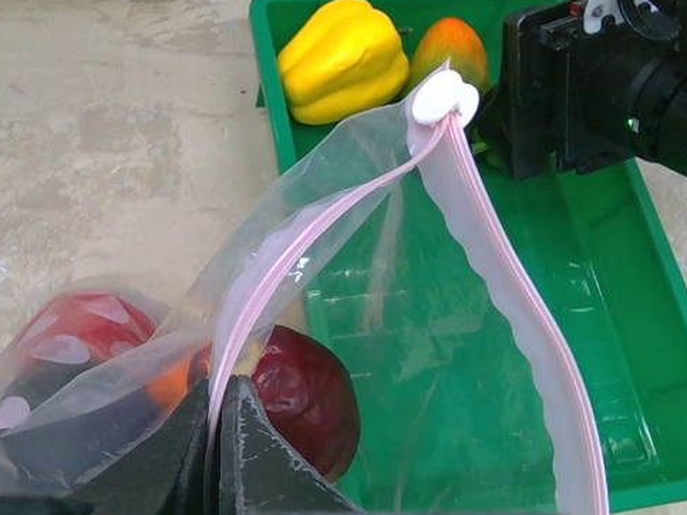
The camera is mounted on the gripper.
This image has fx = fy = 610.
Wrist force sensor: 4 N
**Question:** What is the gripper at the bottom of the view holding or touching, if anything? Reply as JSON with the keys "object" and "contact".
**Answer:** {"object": "clear plastic zip bag with a pink seal", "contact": true}

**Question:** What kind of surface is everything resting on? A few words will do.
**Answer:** A worn, light beige surface

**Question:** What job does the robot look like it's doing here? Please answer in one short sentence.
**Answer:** It seems to be handling a clear zip bag while produce is moved between the bag and a bin.

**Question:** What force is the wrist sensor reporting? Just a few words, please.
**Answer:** 4 N

**Question:** What distance separates the green tray seen at column 669, row 366 from the camera? Answer in a sentence.
**Answer:** The green tray seen at column 669, row 366 is at a depth of 42.0 centimeters.

